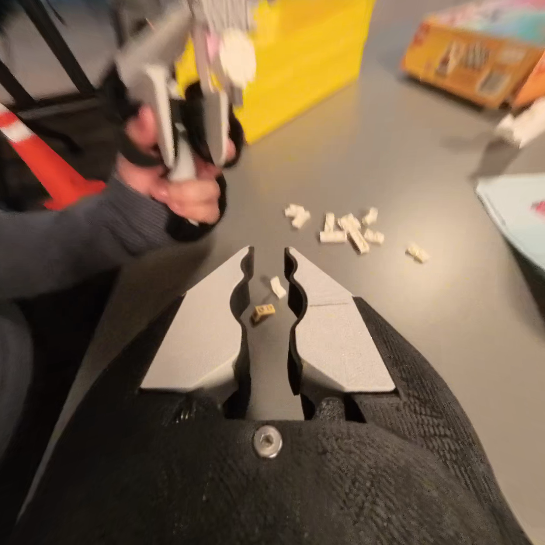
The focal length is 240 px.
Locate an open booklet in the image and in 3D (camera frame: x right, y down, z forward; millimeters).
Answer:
(531, 219), at (224, -46, 215)

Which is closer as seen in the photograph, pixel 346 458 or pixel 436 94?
pixel 346 458

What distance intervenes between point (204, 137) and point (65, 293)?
299 millimetres

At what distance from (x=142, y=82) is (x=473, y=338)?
25.7cm

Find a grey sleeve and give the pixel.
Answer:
[73,232]

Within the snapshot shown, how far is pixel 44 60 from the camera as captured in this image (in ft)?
7.367

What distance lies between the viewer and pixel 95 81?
2.383 metres

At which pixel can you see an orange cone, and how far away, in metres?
(41, 156), 1.367 metres

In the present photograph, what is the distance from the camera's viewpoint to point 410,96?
0.373 m

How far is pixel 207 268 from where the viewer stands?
0.238 metres

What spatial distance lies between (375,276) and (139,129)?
0.202 metres

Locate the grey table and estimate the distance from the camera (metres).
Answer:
[389,137], 0.320 metres

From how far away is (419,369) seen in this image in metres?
0.069

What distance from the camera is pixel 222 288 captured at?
0.100 metres

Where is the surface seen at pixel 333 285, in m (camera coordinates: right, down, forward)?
(0.025, 0.005, 0.102)

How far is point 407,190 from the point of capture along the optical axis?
0.849ft

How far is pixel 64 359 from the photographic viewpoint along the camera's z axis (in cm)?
29.6

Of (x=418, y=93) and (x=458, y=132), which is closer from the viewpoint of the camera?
(x=458, y=132)

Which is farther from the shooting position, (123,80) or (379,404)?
(123,80)

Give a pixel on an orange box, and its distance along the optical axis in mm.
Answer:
(471, 55), 319 mm

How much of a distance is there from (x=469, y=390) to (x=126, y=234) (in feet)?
0.937

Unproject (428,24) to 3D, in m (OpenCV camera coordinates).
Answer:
(0.228, -0.364, 0.361)

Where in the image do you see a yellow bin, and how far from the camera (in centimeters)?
(310, 58), 34.4 centimeters
